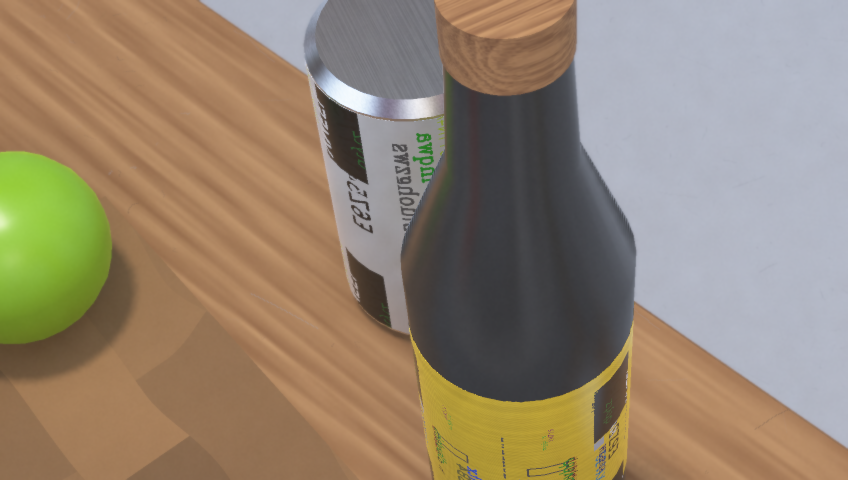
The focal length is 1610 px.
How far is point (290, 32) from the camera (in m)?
1.661
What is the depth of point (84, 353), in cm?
56.8
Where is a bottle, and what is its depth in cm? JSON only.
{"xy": [518, 261], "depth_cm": 37.8}
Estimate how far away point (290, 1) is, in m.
1.688
